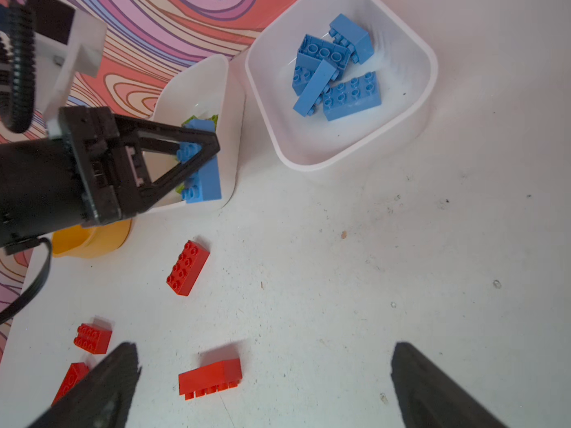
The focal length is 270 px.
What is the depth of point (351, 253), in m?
0.28
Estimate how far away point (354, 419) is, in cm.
23.3
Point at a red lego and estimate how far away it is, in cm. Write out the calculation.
Position in the image: (218, 376)
Edges: (179, 387), (240, 370)
Size in the image = √((240 − 179)² + (387 − 370)²) = 63 px
Actual size ≈ 7.0 cm
Depth = focal length × actual size / size in the image = 270 × 7.0 / 63 = 30.0 cm
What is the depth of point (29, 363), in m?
0.54
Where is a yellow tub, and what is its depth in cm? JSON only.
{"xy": [106, 237], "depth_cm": 47.2}
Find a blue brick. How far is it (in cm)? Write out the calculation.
Position in the image: (354, 96)
Edges: (346, 82), (355, 112)
Size in the image = √((355 − 346)² + (112 − 82)²) = 31 px
Actual size ≈ 3.6 cm
Depth = focal length × actual size / size in the image = 270 × 3.6 / 31 = 31.4 cm
